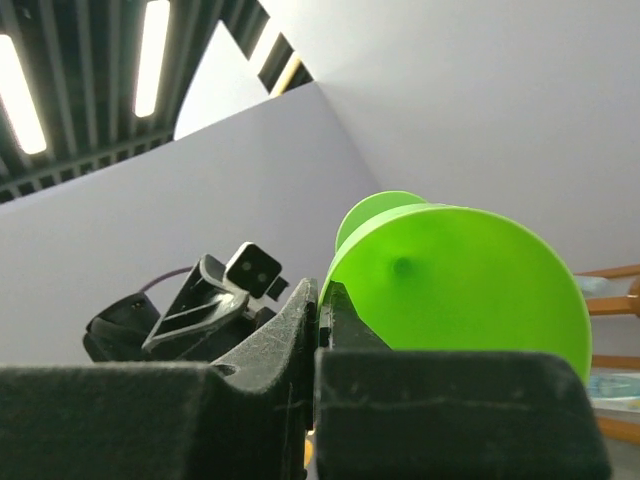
Report the depth value at point 574,93. Answer in millimeters. Roughly is fine. Number only.
567

What distance is point 561,306 from the camera at? Answer in millimeters. Roughly is fine. Number only.
139

What's the straight distance from point 561,306 over to point 585,84? Answer in millimeters. Roughly is fine. Number only.
542

So how far away from us is point 253,252 in this picture? Answer in millimeters. Roughly is fine. Number only.
400

What is the depth value of point 374,165? Answer in millimeters. Roughly is fine. Number only.
1051

what depth is point 449,116 at
Answer in millimeters. Roughly is fine. Number only.
774

Guess how far point 619,369 is from the lens. Answer in millimeters. Roughly is fine. Number only.
563

